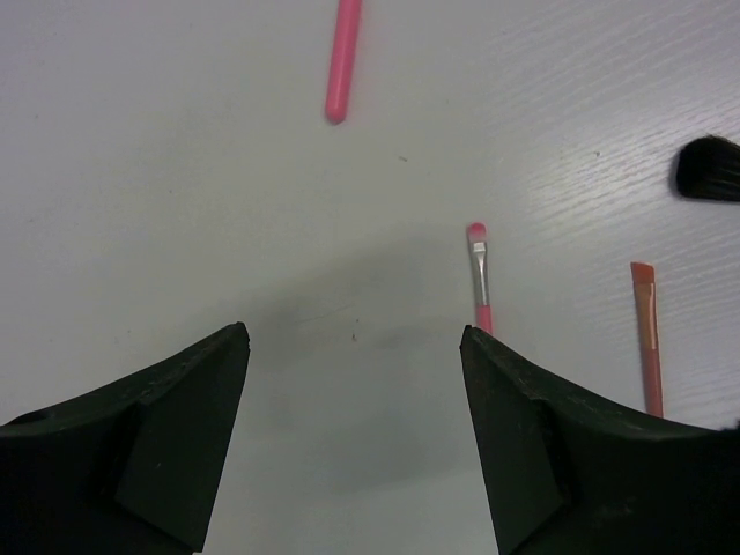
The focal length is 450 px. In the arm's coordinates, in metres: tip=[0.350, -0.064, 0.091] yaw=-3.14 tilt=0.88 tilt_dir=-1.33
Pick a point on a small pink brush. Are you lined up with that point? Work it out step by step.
Small pink brush: at (476, 231)
Spot straight below the gripper: (404, 310)
Gap right in the image: about 0.036 m
Gap up in the image: about 0.038 m
Image right, in the arm's axes = (cos(yaw), sin(yaw)) = (cos(-3.14), sin(-3.14)) = (-1.000, -0.002)
Image up, in the arm's axes = (-sin(yaw), cos(yaw)) = (0.002, -1.000)
Move = gap right * image right + gap up * image up = 0.036 * (-1.000, -0.002) + 0.038 * (0.002, -1.000) = (-0.036, -0.038) m
Target = tip + move = (0.350, -0.064) + (-0.036, -0.038) = (0.314, -0.102) m
Distance to move = sqrt((-0.036)^2 + (-0.038)^2) = 0.052 m
Lined up (within 0.02 m)? 0.052 >= 0.02, so no
